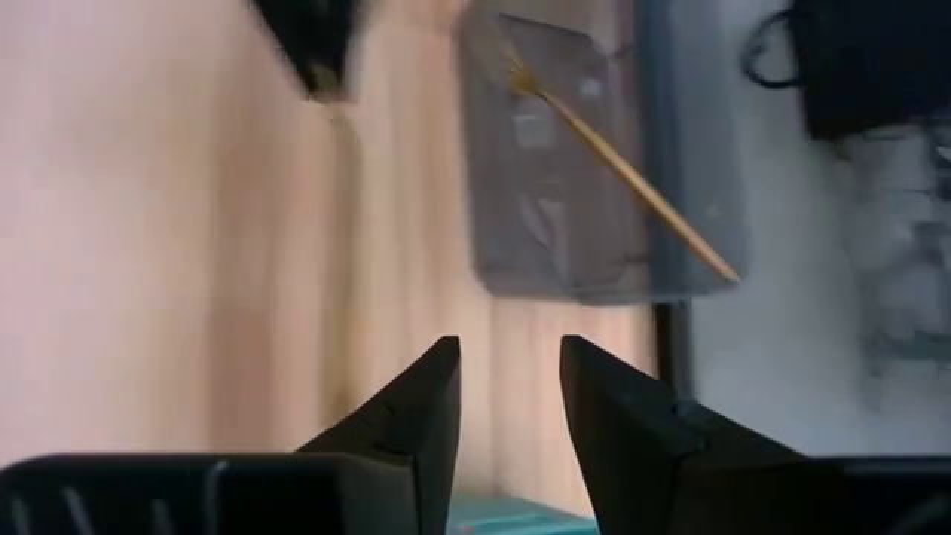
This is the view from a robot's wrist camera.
**Question:** Give me the range from the camera to the grey bin at 572,179. (in cm) Number only.
**Answer:** 31.8

**Question:** With respect to the gripper, is the grey bin at 572,179 located on the left or on the right?
**Answer:** right

